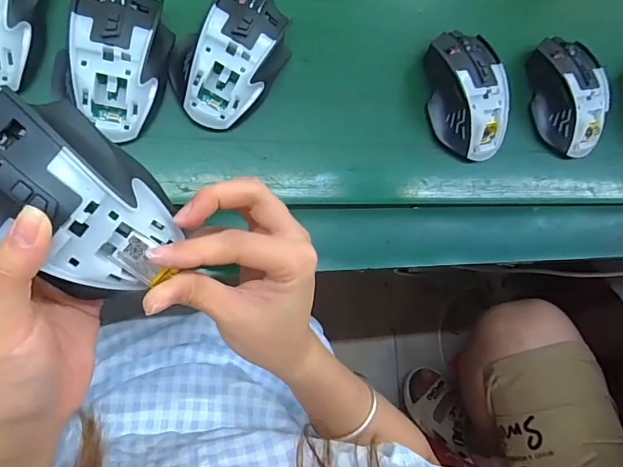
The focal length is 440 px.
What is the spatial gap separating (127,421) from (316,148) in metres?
0.285

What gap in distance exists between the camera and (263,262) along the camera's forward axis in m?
0.221

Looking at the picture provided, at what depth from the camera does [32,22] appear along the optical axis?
0.284 m

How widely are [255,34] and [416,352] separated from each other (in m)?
1.066

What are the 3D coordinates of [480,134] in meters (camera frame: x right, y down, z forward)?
(0.146, -0.086, 0.393)

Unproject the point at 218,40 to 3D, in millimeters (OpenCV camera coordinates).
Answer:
(-68, -140, 313)

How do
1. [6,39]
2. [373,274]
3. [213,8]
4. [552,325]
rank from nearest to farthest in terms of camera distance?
[6,39], [213,8], [552,325], [373,274]

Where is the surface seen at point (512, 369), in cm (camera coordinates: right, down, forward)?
(28.8, 19.6, 65.3)

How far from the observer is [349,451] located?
0.897ft

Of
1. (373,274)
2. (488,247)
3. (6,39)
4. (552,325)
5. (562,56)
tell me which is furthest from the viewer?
(373,274)

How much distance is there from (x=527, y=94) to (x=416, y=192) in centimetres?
16.6

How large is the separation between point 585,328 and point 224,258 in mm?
821

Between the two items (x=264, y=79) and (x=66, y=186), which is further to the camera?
(x=264, y=79)

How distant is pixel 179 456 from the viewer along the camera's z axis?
29.4 cm

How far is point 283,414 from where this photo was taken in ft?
1.216

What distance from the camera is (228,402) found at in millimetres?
390

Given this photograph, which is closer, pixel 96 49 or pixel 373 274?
pixel 96 49

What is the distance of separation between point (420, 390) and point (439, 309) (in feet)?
0.826

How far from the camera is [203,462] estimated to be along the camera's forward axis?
0.283m

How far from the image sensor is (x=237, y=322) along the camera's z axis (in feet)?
0.772

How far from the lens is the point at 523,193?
43.6cm

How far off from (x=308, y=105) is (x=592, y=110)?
10.82 inches

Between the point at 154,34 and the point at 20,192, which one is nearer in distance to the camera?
the point at 20,192
